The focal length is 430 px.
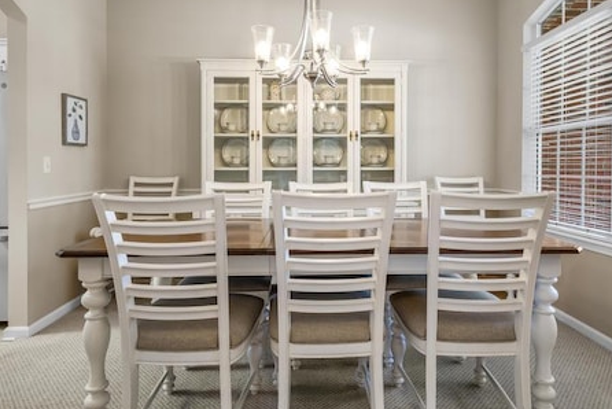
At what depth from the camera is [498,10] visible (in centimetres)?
387

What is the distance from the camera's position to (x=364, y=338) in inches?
65.8

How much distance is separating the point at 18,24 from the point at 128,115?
1.28m

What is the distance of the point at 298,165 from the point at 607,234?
7.48 ft

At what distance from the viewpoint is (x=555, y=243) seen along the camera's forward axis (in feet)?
5.87

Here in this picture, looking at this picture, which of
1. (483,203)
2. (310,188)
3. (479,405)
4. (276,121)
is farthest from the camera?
(276,121)

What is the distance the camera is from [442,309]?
1648 millimetres

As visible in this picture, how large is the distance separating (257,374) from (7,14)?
2.75 m

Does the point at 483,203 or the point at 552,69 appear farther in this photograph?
the point at 552,69

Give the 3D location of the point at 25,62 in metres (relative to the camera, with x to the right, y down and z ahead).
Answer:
(-1.83, -0.93, 2.77)

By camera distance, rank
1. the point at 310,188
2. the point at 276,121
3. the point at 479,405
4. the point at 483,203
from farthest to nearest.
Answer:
the point at 276,121 → the point at 310,188 → the point at 479,405 → the point at 483,203

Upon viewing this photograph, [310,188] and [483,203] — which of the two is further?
[310,188]

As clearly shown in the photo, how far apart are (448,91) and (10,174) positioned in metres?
3.59

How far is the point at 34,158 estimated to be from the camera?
9.51ft

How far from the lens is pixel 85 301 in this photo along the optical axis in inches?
70.5

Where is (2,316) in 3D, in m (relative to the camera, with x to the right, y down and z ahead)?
(-2.08, 0.76, 3.07)

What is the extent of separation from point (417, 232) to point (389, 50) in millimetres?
2466

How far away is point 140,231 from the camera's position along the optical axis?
4.93ft

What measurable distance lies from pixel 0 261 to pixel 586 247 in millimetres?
3919

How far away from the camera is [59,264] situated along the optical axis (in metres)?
3.28

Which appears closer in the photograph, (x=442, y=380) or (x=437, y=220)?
(x=437, y=220)

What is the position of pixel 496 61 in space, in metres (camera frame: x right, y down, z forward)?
(1.82, -1.38, 3.95)

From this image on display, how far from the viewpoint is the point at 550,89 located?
3236mm
